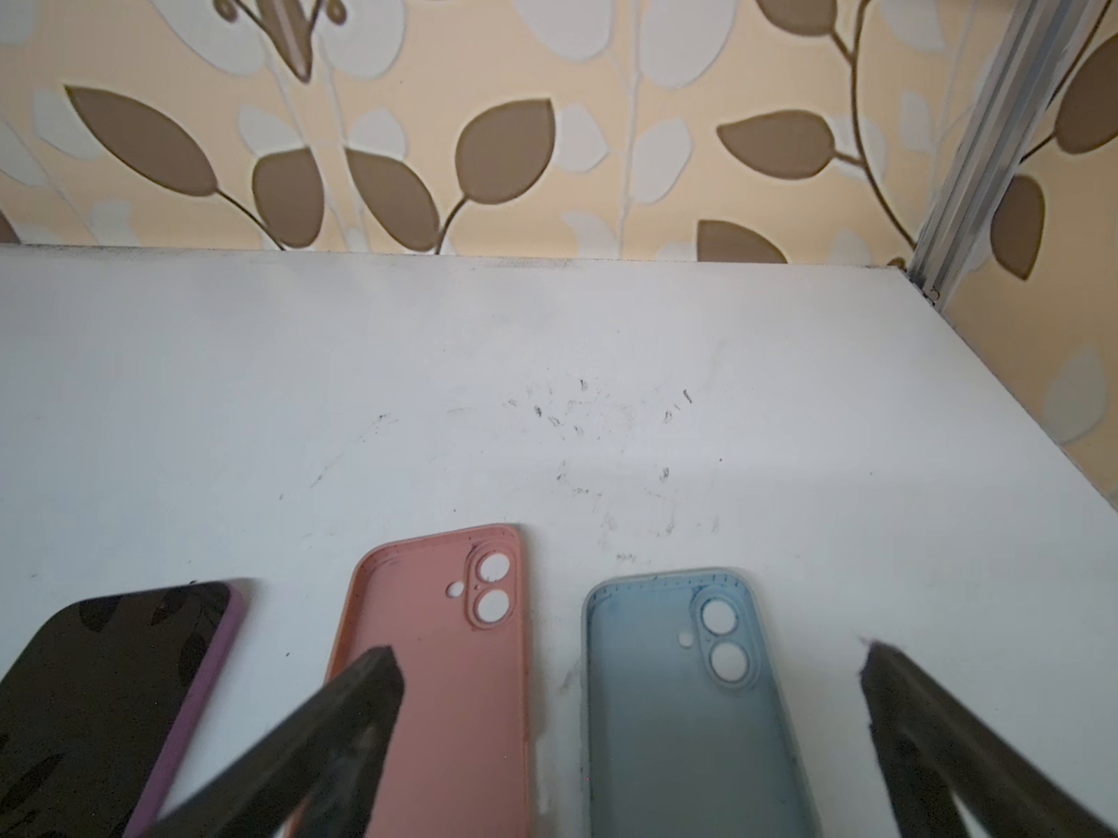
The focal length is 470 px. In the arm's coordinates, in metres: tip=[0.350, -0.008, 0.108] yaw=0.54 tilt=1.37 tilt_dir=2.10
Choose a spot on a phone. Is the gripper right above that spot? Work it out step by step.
Phone: at (88, 690)
Spot straight below the gripper: (620, 821)
Gap right in the image ≈ -0.200 m
Gap up in the image ≈ 0.034 m
Image right, in the arm's axes = (cos(yaw), sin(yaw)) = (cos(0.54), sin(0.54)) = (0.858, 0.514)
Image up, in the arm's axes = (-sin(yaw), cos(yaw)) = (-0.514, 0.858)
Move = gap right · image right + gap up · image up = -0.200 · (0.858, 0.514) + 0.034 · (-0.514, 0.858) = (-0.189, -0.074) m
New position = tip + move = (0.350, -0.008) + (-0.189, -0.074) = (0.161, -0.082) m
Length of the move = √((-0.189)² + (-0.074)²) = 0.203 m
Lined up (within 0.02 m)? 0.203 ≥ 0.02, so no
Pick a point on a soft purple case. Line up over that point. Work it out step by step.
Soft purple case: at (200, 690)
Spot straight below the gripper: (620, 821)
Gap right in the image ≈ -0.160 m
Gap up in the image ≈ 0.035 m
Image right, in the arm's axes = (cos(yaw), sin(yaw)) = (cos(0.54), sin(0.54)) = (0.858, 0.514)
Image up, in the arm's axes = (-sin(yaw), cos(yaw)) = (-0.514, 0.858)
Move = gap right · image right + gap up · image up = -0.160 · (0.858, 0.514) + 0.035 · (-0.514, 0.858) = (-0.155, -0.052) m
New position = tip + move = (0.350, -0.008) + (-0.155, -0.052) = (0.195, -0.060) m
Length of the move = √((-0.155)² + (-0.052)²) = 0.163 m
Already lined up (within 0.02 m)? 0.163 ≥ 0.02, so no
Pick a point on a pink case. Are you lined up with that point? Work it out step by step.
Pink case: at (444, 690)
Spot straight below the gripper: (620, 821)
Gap right in the image ≈ -0.068 m
Gap up in the image ≈ 0.036 m
Image right, in the arm's axes = (cos(yaw), sin(yaw)) = (cos(0.54), sin(0.54)) = (0.858, 0.514)
Image up, in the arm's axes = (-sin(yaw), cos(yaw)) = (-0.514, 0.858)
Move = gap right · image right + gap up · image up = -0.068 · (0.858, 0.514) + 0.036 · (-0.514, 0.858) = (-0.077, -0.004) m
New position = tip + move = (0.350, -0.008) + (-0.077, -0.004) = (0.273, -0.012) m
Length of the move = √((-0.077)² + (-0.004)²) = 0.077 m
Lined up (within 0.02 m)? 0.077 ≥ 0.02, so no
